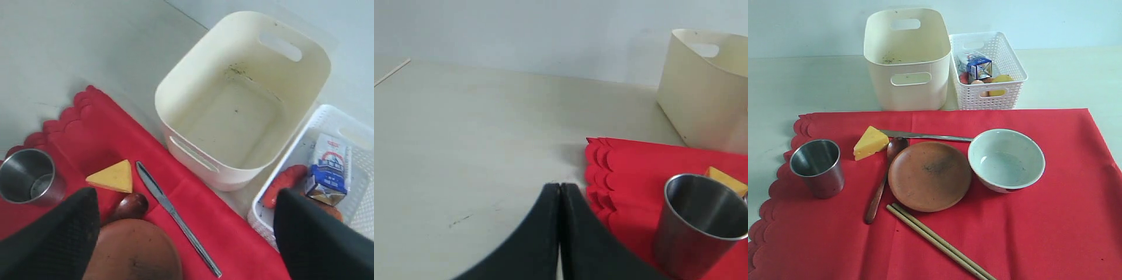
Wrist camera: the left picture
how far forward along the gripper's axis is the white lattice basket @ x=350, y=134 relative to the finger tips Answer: 31.6 cm
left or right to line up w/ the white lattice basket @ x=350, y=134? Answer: right
